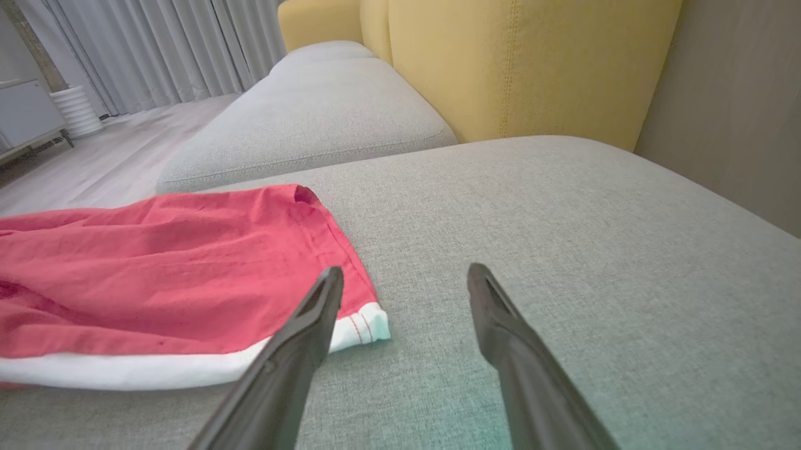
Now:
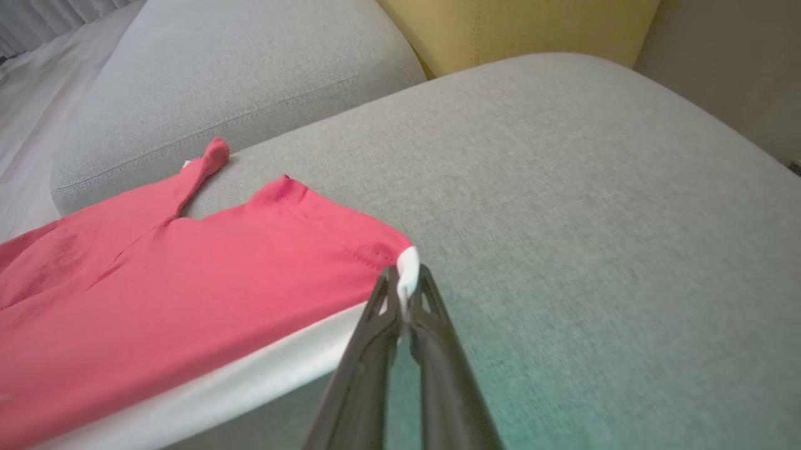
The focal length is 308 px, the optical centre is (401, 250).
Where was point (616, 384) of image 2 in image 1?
[597, 272]
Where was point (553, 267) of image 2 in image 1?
[555, 219]
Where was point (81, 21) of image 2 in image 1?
[179, 100]
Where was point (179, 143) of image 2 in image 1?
[272, 165]
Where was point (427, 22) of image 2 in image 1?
[468, 117]
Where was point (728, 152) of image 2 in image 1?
[683, 183]
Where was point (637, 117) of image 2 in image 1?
[617, 163]
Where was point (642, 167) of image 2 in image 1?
[619, 183]
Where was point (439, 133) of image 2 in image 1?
[477, 160]
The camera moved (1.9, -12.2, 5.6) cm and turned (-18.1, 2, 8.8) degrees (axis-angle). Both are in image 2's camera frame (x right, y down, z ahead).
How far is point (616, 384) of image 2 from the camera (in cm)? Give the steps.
Same point in image 1: (597, 272)
Lens distortion: small
With the camera's turn undone = (597, 272) rotated by (18.1, -2, -8.8) degrees = (584, 143)
Disparity in y = 143 − 384 = -241 px
Pixels from centre = 143 − 250 = -107 px
Depth = (focal length × move down − pixels from centre × move ahead) ÷ disparity = (308 × (-12.2) − (-107) × 5.6) ÷ (-241) = (-3757.6 − (-599.2)) ÷ (-241) = -3158.4 ÷ (-241) = 13.1 cm
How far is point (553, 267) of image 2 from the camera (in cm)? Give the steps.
Same point in image 1: (555, 219)
Lens distortion: small
With the camera's turn undone = (555, 219) rotated by (18.1, -2, -8.8) degrees = (541, 90)
Disparity in y = 90 − 267 = -177 px
Pixels from centre = 90 − 250 = -160 px
Depth = (focal length × move down − pixels from centre × move ahead) ÷ disparity = (308 × (-12.2) − (-160) × 5.6) ÷ (-177) = (-3757.6 − (-896)) ÷ (-177) = -2861.6 ÷ (-177) = 16.2 cm
